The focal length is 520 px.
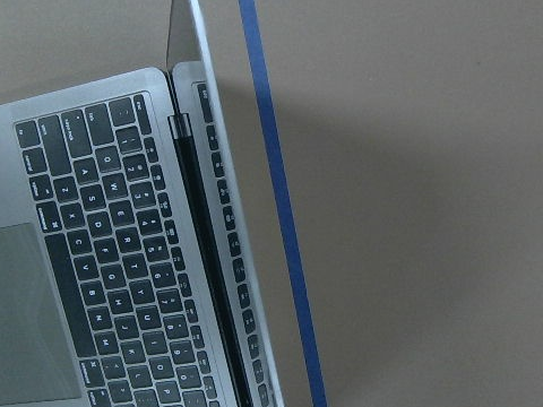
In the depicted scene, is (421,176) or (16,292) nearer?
(421,176)

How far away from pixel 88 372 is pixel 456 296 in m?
0.271

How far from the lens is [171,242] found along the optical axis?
0.368 metres

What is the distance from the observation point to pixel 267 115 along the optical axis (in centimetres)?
34.6

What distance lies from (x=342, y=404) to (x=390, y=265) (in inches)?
4.26

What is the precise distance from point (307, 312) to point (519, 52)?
0.216 metres

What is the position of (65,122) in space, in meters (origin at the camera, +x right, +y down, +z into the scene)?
(-0.141, -0.056, 0.368)

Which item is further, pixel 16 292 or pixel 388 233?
pixel 16 292

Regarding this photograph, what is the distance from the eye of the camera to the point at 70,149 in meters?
0.371

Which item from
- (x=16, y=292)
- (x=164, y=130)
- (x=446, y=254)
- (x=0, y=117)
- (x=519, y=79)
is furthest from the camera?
(x=16, y=292)

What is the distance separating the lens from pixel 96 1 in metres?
0.360

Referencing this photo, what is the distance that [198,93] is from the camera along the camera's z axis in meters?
0.350

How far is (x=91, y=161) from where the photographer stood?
36.9 centimetres

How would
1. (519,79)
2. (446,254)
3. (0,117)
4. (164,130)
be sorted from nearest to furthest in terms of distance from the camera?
(519,79) → (446,254) → (164,130) → (0,117)

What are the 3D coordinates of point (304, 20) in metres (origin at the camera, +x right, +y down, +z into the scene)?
(0.021, -0.116, 0.327)

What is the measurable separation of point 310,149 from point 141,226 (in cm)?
12.9

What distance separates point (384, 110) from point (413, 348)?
0.524ft

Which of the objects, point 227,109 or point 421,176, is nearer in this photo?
point 421,176

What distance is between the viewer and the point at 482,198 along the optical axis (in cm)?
31.9

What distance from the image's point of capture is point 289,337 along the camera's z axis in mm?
373

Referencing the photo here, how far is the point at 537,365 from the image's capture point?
0.330 meters

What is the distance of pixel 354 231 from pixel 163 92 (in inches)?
6.13

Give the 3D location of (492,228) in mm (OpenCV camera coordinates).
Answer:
(138, 16, 321)
